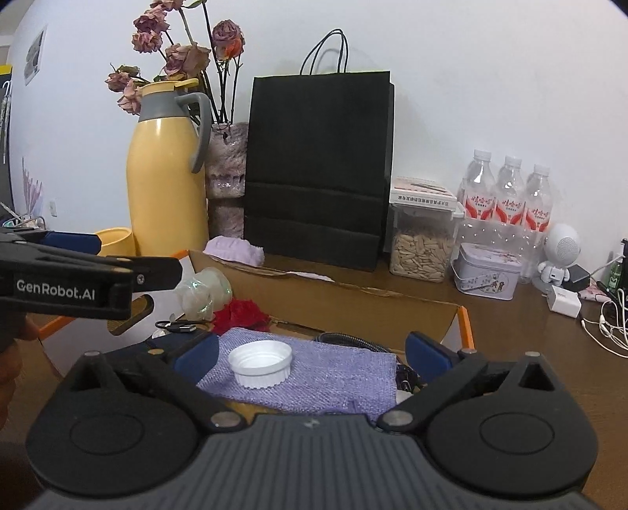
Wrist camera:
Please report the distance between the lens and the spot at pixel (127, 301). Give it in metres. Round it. 0.11
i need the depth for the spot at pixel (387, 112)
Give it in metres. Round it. 0.38
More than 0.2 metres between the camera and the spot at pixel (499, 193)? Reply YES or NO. YES
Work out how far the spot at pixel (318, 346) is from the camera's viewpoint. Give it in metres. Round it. 0.22
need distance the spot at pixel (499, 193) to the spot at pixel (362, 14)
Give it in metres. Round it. 0.43
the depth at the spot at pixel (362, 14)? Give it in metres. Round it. 0.41
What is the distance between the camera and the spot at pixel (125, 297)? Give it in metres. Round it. 0.11
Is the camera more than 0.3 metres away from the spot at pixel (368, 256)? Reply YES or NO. YES
